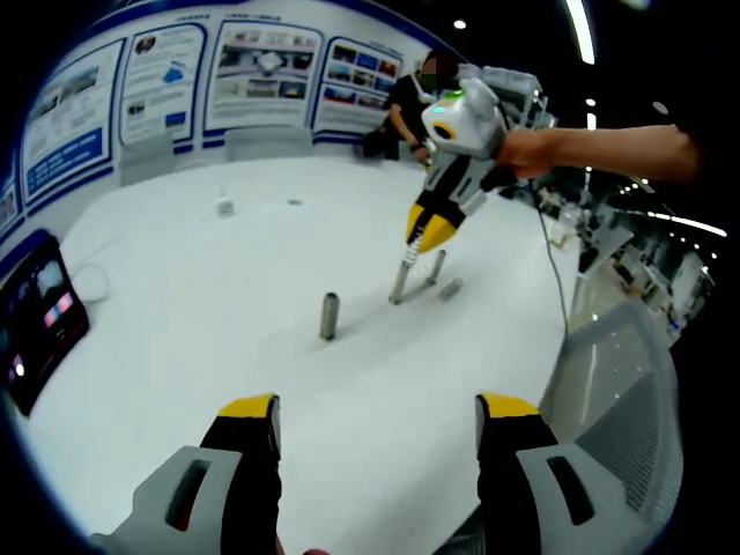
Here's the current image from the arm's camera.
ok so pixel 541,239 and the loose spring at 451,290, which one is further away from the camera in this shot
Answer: pixel 541,239
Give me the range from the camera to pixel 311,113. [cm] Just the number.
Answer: 184.1
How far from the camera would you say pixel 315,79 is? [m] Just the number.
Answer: 1.600
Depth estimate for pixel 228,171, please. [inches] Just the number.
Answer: 27.4
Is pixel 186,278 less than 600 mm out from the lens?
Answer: yep
